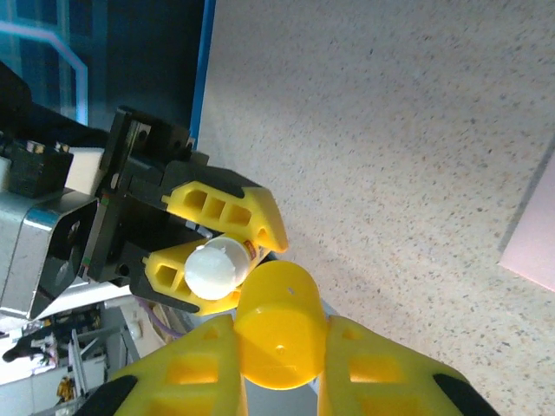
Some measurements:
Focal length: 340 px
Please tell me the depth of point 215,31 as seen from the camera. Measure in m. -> 0.622m
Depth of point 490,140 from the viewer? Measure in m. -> 0.272m
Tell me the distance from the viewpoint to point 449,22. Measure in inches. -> 11.5in
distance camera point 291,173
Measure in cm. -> 47.5cm
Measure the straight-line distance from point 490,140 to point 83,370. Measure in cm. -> 406.2cm
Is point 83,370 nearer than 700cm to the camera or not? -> yes
